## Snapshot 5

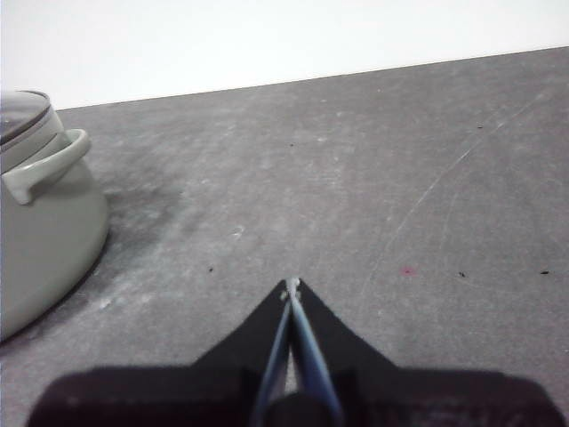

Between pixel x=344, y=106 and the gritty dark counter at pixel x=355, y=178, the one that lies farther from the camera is pixel x=344, y=106.
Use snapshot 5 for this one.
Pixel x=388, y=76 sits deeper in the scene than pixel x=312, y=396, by five hundred ninety-eight millimetres.
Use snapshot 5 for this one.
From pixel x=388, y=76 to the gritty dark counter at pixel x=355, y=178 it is three hundred forty-two millimetres.
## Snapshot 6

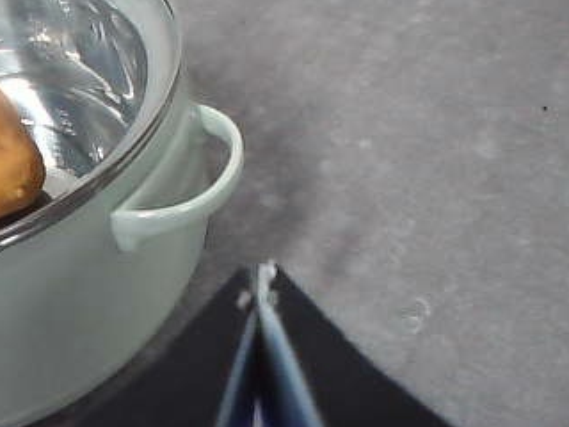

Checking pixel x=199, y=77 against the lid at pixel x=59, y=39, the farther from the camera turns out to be pixel x=199, y=77.
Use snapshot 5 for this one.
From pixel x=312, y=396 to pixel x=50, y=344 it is two hundred eighty-six millimetres.
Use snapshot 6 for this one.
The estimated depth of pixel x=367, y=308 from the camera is four hundred twenty-nine millimetres.
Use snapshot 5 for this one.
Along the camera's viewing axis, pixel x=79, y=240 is three hundred twenty-six millimetres out.
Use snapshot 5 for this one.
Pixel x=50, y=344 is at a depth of two hundred ninety-seven millimetres.
